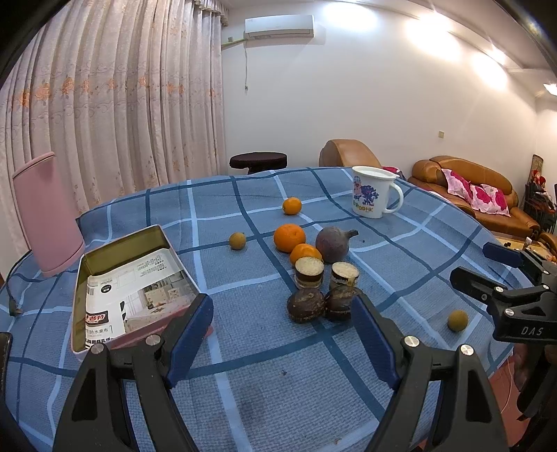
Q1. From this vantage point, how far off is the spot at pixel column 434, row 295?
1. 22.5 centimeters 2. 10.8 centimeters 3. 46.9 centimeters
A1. 1

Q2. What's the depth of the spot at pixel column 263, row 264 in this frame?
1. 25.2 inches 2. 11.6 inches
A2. 2

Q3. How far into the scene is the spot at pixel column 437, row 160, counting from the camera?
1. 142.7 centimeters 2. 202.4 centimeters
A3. 2

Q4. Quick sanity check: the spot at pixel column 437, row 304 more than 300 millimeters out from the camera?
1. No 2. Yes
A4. 1

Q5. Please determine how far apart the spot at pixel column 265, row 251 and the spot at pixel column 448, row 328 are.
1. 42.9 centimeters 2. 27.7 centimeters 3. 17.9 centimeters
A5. 2

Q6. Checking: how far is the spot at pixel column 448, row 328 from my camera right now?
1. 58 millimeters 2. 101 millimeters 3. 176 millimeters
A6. 3

